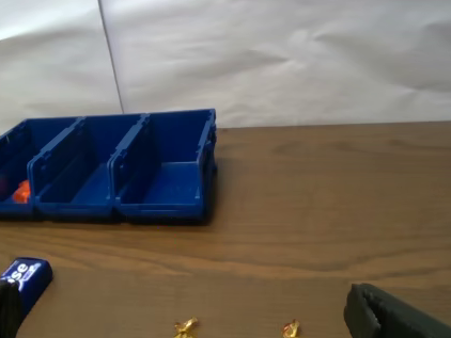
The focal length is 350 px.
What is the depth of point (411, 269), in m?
0.306
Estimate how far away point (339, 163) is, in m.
0.470
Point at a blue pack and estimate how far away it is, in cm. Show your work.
Pixel: (27, 278)
Endpoints: (8, 269), (42, 293)
Size in the image = √((42 - 8)² + (293 - 269)²) = 42 px
Actual size ≈ 3.9 cm
Distance from the camera = focal length × actual size / size in the image = 350 × 3.9 / 42 = 32.5 cm
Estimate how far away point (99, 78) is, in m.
0.610
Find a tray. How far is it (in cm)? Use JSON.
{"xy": [94, 167], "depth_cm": 52.3}
